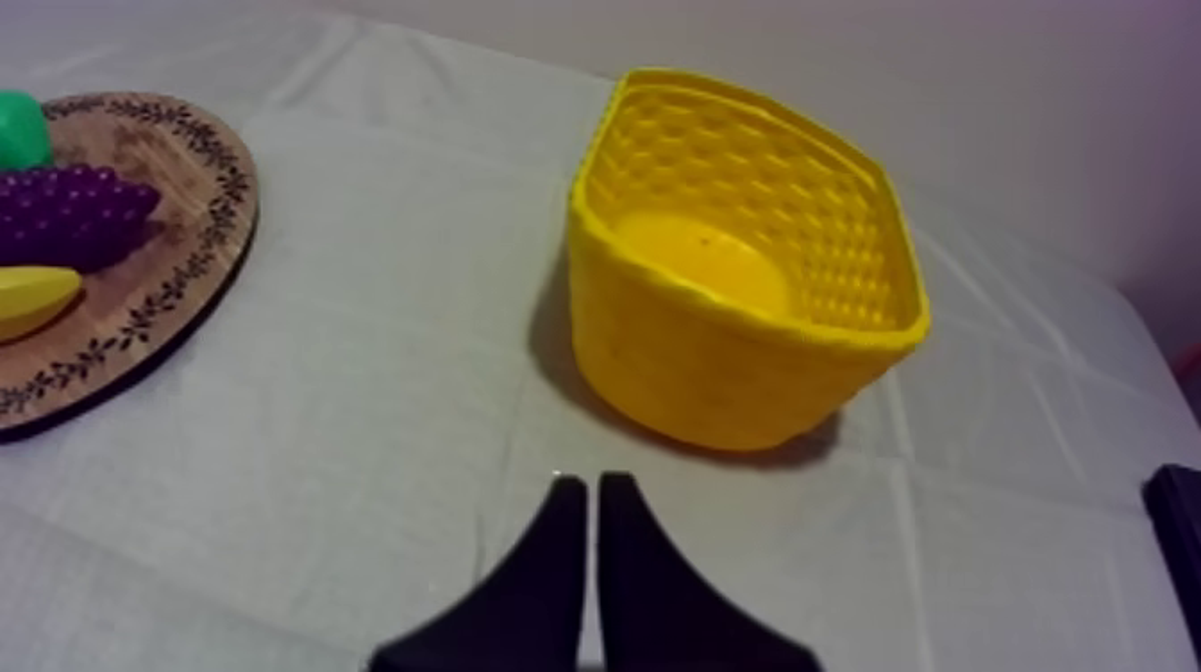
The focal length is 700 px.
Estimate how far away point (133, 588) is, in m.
0.208
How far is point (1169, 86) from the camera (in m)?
0.550
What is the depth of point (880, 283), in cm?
36.8
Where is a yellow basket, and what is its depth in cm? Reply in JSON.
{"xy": [781, 336], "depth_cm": 27.1}
